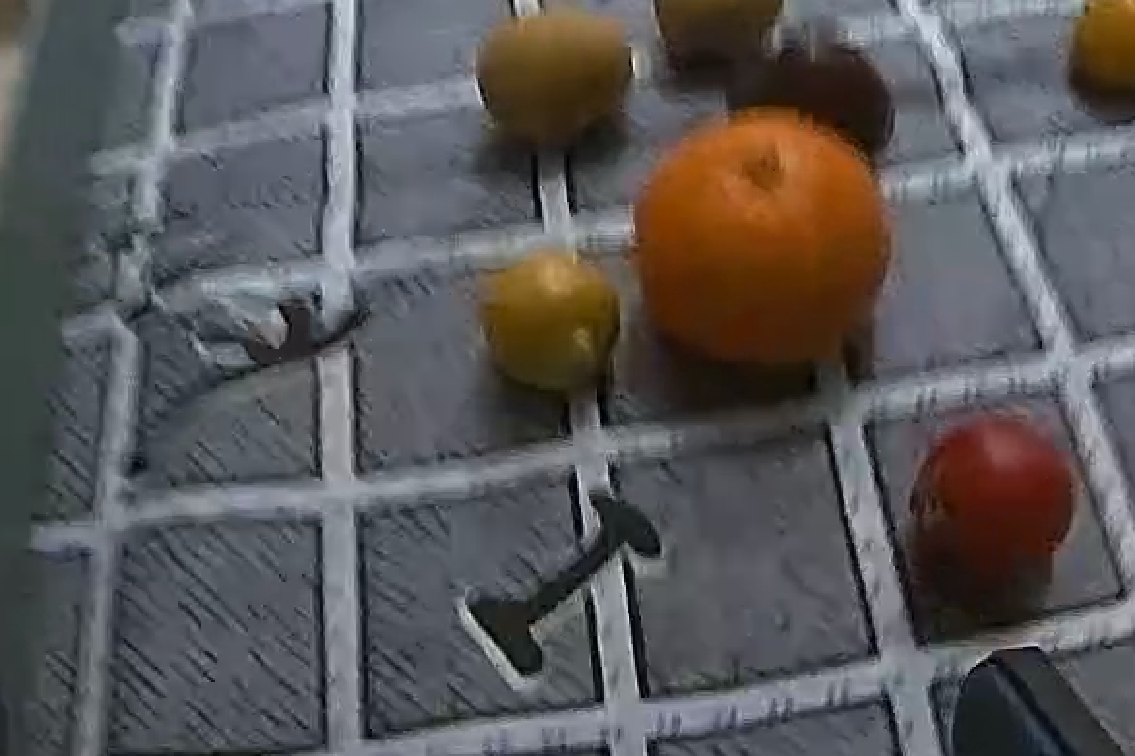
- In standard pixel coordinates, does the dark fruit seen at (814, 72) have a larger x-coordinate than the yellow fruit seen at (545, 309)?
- yes
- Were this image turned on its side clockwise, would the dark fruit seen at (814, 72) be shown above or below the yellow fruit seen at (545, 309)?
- below
